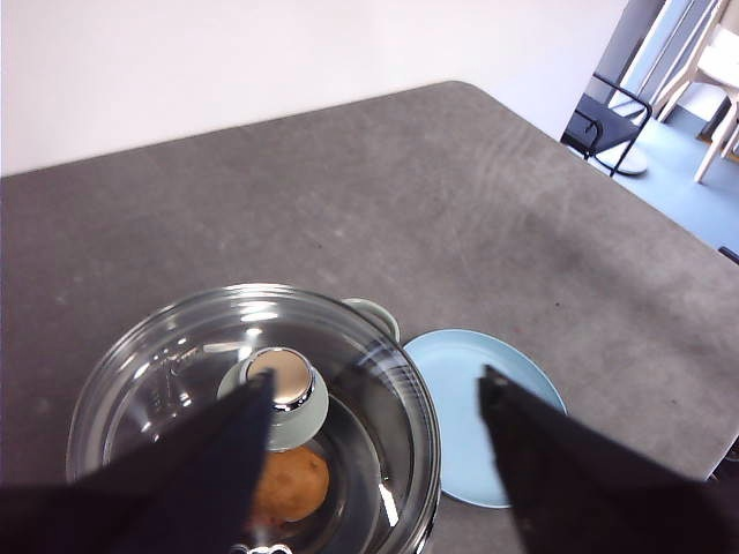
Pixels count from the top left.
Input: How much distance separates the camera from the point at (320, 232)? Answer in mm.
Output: 720
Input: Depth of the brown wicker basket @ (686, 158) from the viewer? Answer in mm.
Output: Not found
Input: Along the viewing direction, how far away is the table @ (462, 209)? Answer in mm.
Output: 827
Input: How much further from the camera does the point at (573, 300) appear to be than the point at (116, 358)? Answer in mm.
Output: 353
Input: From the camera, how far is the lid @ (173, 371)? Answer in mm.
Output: 396
